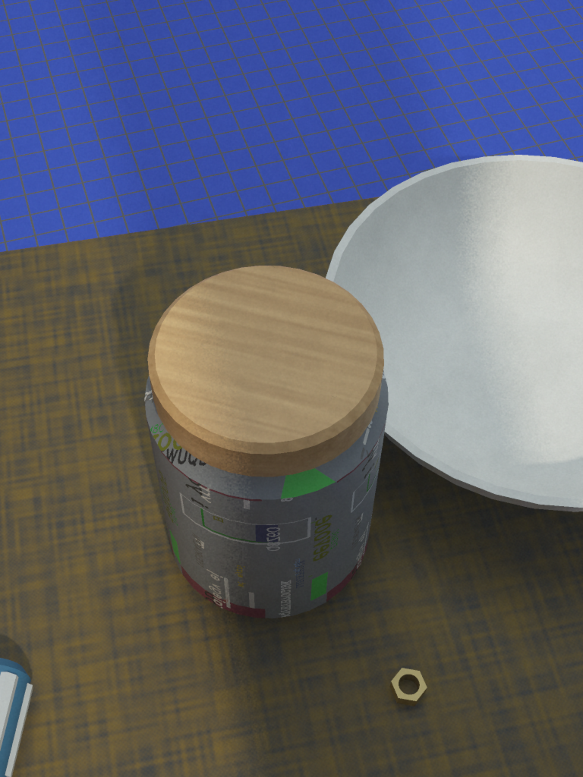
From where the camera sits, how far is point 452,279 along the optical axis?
0.41m

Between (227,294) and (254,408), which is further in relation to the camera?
(227,294)

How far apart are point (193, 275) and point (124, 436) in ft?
0.27

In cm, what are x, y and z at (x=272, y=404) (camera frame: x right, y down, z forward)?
(-0.5, 0.4, 26.1)

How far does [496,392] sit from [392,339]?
4.3 cm

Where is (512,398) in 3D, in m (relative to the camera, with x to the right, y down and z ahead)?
(0.081, 0.004, 0.384)

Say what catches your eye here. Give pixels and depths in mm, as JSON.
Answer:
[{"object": "nut", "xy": [413, 677], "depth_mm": 324}]

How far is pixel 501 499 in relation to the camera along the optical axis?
32.1 centimetres

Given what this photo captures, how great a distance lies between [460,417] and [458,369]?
0.02 metres

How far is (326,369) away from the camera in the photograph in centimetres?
26.8

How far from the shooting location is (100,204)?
447 mm

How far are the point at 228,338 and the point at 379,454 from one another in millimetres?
55

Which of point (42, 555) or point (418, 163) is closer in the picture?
point (42, 555)

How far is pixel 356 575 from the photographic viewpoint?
1.137 ft

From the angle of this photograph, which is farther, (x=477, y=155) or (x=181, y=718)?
(x=477, y=155)

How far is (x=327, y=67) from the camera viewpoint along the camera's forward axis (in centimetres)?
50.1

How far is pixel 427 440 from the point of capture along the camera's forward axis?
363mm

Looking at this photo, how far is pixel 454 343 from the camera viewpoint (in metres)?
0.40
